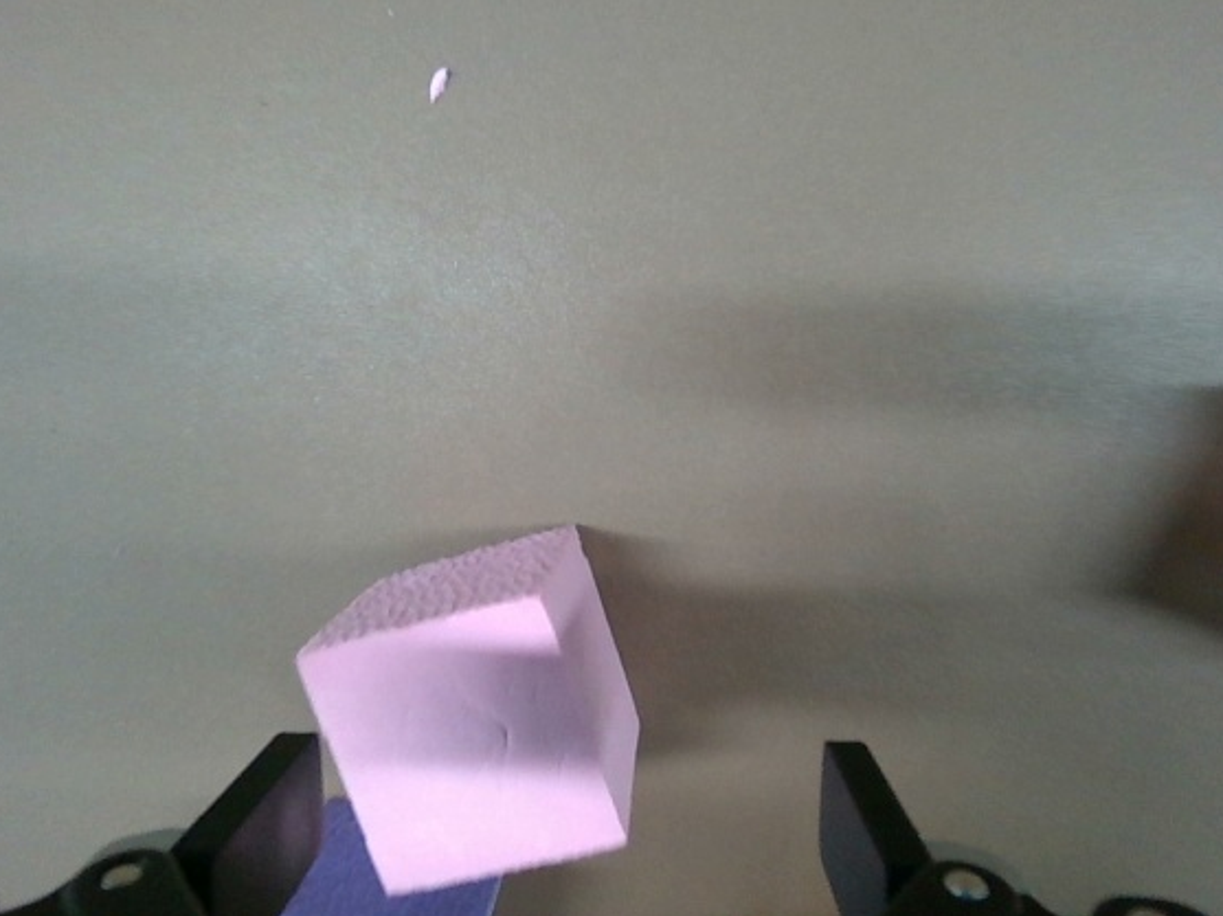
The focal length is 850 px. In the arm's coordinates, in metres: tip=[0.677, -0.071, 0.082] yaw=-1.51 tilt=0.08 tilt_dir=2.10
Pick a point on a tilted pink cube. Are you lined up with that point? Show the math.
Tilted pink cube: pixel (479, 708)
Where the gripper would land: (586, 735)
Error right in the picture ≈ -0.024 m
Error up in the picture ≈ 0.005 m
Picture right, in the arm's axes = (cos(yaw), sin(yaw)) = (cos(-1.51), sin(-1.51)) = (0.061, -0.998)
Picture up, in the arm's axes = (-sin(yaw), cos(yaw)) = (0.998, 0.061)
Move = error right * picture right + error up * picture up = -0.024 * (0.061, -0.998) + 0.005 * (0.998, 0.061) = (0.004, 0.024) m
Goal = tip + move = (0.677, -0.071) + (0.004, 0.024) = (0.681, -0.047) m
Length of the move = sqrt(0.004^2 + 0.024^2) = 0.024 m
Lined up (within 0.02 m)? 0.024 >= 0.02, so no
